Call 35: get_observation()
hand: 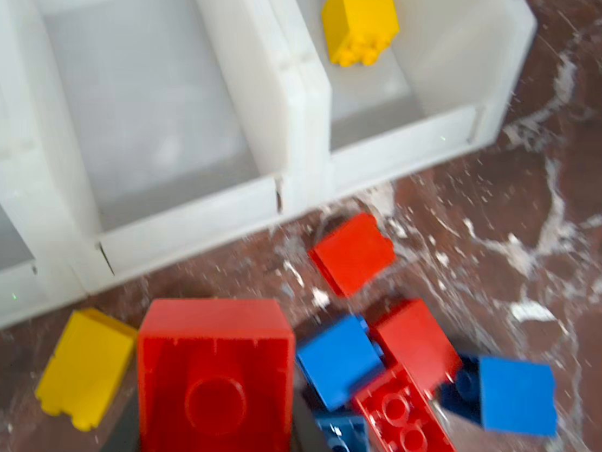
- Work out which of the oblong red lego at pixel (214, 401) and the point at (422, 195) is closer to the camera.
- The oblong red lego at pixel (214, 401).
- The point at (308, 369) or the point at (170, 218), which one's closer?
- The point at (170, 218).
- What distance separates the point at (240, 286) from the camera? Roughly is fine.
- 22 centimetres.
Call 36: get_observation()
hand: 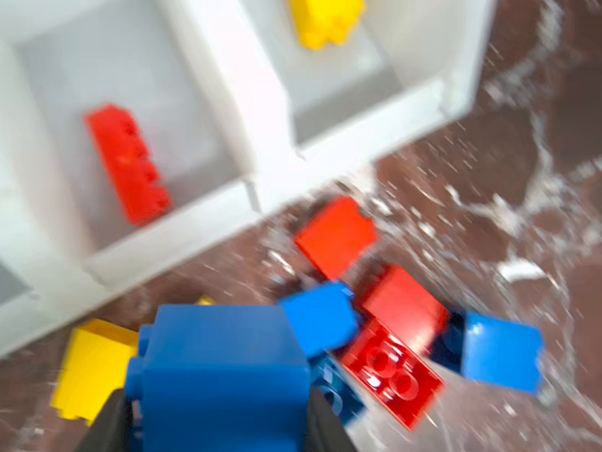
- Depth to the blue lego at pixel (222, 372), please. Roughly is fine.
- 8 centimetres.
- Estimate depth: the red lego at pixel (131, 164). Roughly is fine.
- 18 centimetres.
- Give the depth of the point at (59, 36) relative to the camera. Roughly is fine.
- 21 centimetres.
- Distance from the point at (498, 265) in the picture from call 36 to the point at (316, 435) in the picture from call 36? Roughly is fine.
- 22 centimetres.
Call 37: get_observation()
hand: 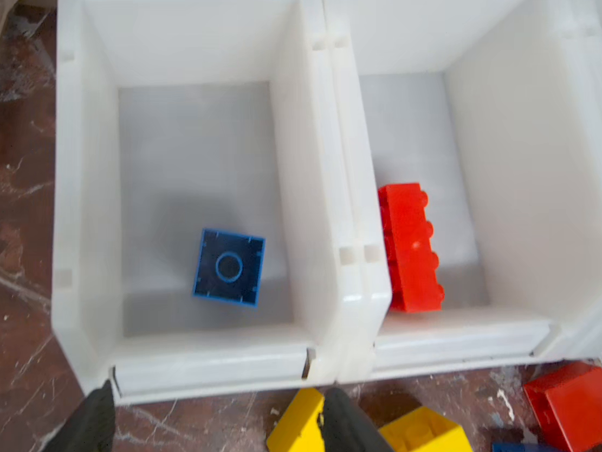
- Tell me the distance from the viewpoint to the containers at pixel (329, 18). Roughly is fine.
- 17 centimetres.
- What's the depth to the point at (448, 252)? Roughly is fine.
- 26 centimetres.
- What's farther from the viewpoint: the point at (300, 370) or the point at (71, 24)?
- The point at (300, 370).
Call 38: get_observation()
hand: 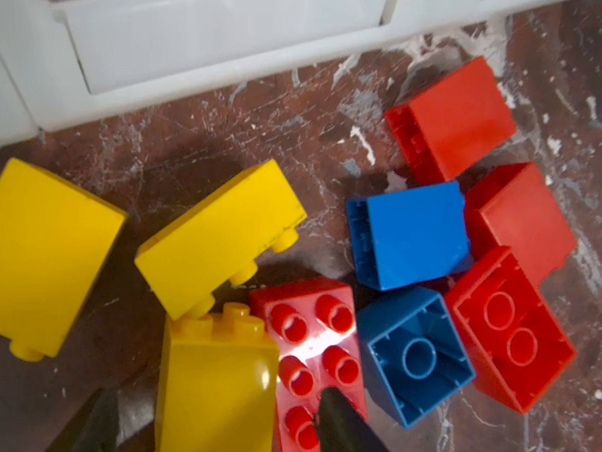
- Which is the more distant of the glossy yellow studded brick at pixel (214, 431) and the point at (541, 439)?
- The point at (541, 439).
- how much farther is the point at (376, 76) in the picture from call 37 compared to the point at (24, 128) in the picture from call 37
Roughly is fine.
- 6 centimetres.
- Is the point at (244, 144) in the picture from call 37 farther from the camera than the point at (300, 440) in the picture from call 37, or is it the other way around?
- The point at (244, 144) in the picture from call 37.
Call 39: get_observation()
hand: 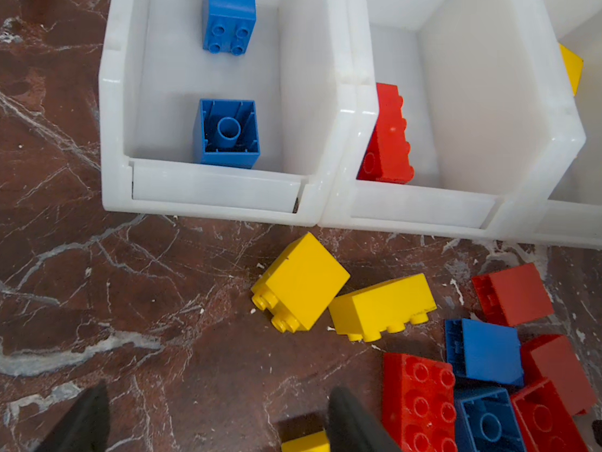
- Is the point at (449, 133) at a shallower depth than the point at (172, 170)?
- No.
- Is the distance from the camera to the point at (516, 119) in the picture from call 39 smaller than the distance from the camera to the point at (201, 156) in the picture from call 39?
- No.
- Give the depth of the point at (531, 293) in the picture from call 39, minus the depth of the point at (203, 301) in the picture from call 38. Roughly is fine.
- 18 centimetres.
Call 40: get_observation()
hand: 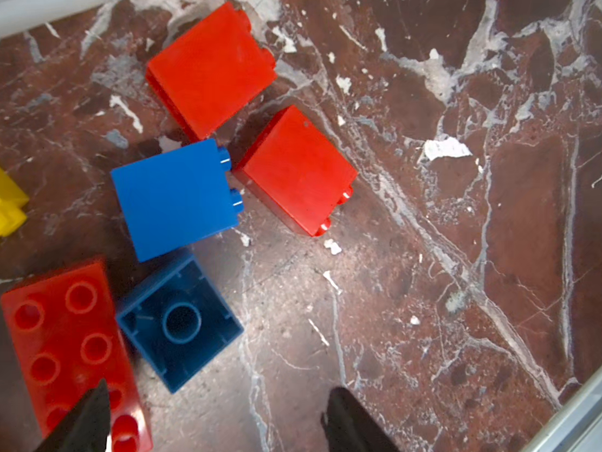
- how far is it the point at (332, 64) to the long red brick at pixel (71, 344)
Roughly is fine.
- 15 centimetres.
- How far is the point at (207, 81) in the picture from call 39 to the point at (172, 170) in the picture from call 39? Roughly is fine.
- 9 centimetres.
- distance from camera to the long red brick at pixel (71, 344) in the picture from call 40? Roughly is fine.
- 11 centimetres.
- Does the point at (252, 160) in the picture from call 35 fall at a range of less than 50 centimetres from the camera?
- Yes.
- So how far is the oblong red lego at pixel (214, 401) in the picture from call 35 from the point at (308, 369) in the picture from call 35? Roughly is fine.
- 14 centimetres.
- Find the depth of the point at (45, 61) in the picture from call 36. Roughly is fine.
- 20 centimetres.
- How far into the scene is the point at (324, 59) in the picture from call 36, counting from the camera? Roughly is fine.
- 25 centimetres.
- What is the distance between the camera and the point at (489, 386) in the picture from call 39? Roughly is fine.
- 26 centimetres.
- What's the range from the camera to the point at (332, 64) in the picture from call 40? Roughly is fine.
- 16 centimetres.
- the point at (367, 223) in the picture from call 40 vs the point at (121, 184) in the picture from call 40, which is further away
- The point at (367, 223) in the picture from call 40.
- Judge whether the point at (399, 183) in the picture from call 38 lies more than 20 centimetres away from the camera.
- No.
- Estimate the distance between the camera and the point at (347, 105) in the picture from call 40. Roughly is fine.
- 17 centimetres.
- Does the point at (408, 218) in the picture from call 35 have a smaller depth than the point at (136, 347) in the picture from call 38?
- No.
